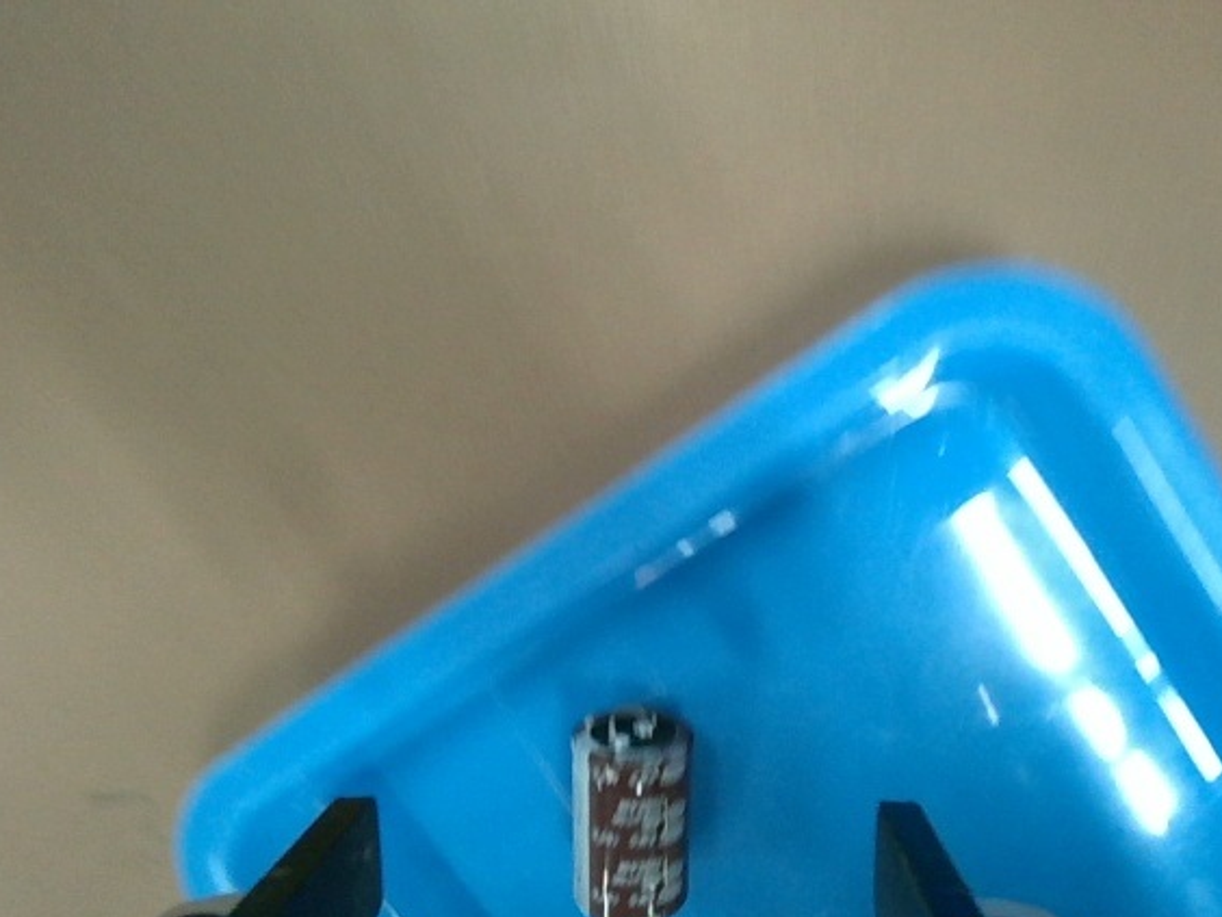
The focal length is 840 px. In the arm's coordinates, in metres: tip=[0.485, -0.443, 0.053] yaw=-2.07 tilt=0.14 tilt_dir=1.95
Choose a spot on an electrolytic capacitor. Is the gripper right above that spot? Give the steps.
Electrolytic capacitor: at (633, 753)
Going straight down, the gripper lands at: (649, 767)
Offset right in the image: about -0.005 m
Offset up in the image: about 0.002 m
Image right, in the arm's axes = (cos(yaw), sin(yaw)) = (cos(-2.07), sin(-2.07)) = (-0.479, -0.878)
Image up, in the arm's axes = (-sin(yaw), cos(yaw)) = (0.878, -0.479)
Move = offset right * image right + offset up * image up = -0.005 * (-0.479, -0.878) + 0.002 * (0.878, -0.479) = (0.004, 0.003) m
New position = tip + move = (0.485, -0.443) + (0.004, 0.003) = (0.489, -0.440) m
Length of the move = sqrt(0.004^2 + 0.003^2) = 0.005 m
Lined up (within 0.02 m)? 0.005 < 0.02, so yes
